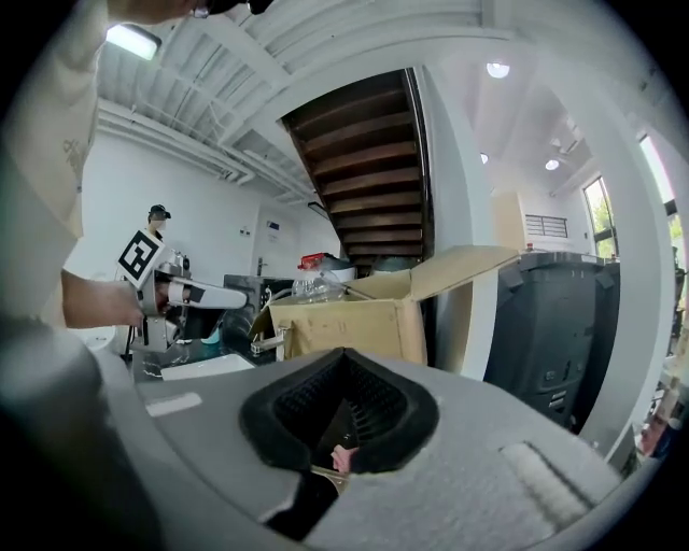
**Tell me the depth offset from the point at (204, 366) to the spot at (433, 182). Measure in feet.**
4.0ft.

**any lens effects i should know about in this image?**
Strong fisheye distortion, dark corners

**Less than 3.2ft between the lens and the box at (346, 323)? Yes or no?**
Yes.

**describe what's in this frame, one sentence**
A wide fisheye view from a gripper in a white-walled indoor space, with an open cardboard box ahead, a large dark bin to the right, wooden stairs overhead, and a person's arm beside another device with a black-and-white marker on the left.

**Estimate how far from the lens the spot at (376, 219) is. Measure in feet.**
6.5ft.

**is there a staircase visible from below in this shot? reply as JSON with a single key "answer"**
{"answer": "yes"}

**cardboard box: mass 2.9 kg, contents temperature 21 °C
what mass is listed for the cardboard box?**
2.9 kg

